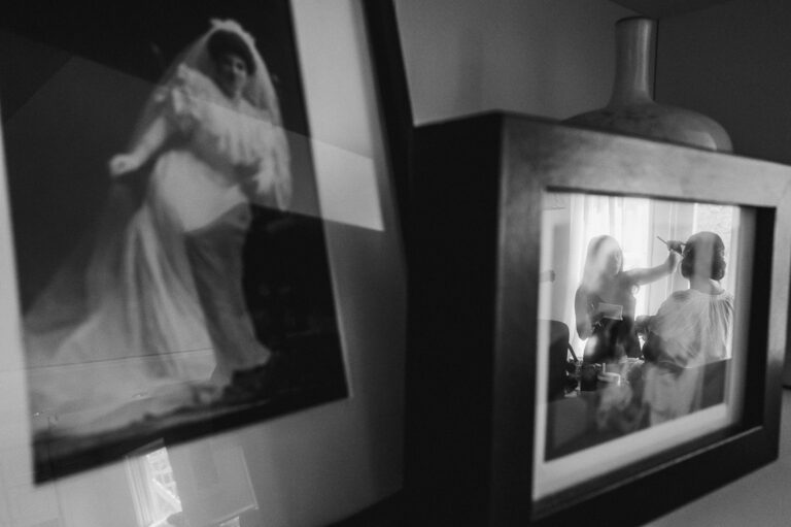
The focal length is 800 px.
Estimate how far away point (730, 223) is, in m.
0.700
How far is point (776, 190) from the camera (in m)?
0.706
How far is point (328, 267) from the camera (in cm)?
59.9
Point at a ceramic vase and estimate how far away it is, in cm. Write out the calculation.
Pixel: (641, 99)
Endpoints: (616, 23), (719, 151)
Size in pixels = sqrt((719 - 616)**2 + (151 - 23)**2) = 164 px
Actual size ~ 15.0 cm
Depth = focal length * actual size / size in pixels = 800 * 15.0 / 164 = 73.2 cm
